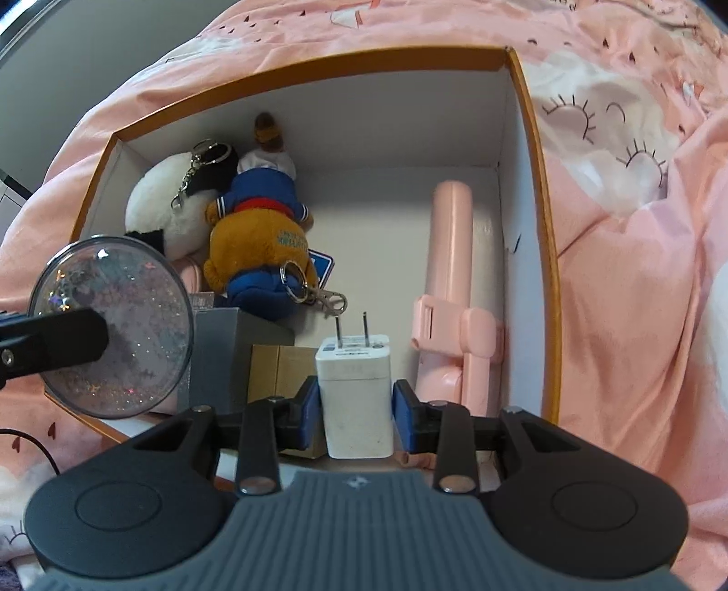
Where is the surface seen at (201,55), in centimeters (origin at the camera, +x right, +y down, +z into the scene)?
(-19.1, -30.8, 30.0)

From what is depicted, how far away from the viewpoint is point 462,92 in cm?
16.3

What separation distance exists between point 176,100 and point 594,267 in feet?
1.319

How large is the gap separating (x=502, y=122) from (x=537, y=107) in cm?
9.1

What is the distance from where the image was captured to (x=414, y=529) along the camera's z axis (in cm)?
4.3

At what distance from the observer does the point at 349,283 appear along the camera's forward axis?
0.783 feet

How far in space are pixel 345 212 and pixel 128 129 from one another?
0.194 m

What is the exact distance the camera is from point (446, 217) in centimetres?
20.7

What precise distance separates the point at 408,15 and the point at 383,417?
45.4cm

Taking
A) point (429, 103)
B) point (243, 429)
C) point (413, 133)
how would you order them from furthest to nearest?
point (413, 133)
point (429, 103)
point (243, 429)

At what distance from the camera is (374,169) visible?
25.4 cm

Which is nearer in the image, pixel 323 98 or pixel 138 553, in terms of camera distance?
pixel 138 553

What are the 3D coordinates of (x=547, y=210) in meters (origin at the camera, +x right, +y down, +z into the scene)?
(0.070, -0.036, 0.109)

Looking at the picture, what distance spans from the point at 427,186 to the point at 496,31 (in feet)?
0.661

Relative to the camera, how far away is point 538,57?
219 mm

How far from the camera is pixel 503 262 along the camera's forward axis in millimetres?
212

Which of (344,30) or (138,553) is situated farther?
(344,30)

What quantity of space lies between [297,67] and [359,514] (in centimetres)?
20.4

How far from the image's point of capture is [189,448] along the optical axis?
0.211 feet

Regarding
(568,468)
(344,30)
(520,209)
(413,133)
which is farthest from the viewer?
(344,30)

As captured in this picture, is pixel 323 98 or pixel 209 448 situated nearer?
pixel 209 448

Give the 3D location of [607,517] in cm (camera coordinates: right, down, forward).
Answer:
(4.3, 3.6, 3.8)

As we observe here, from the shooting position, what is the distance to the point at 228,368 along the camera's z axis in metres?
0.169
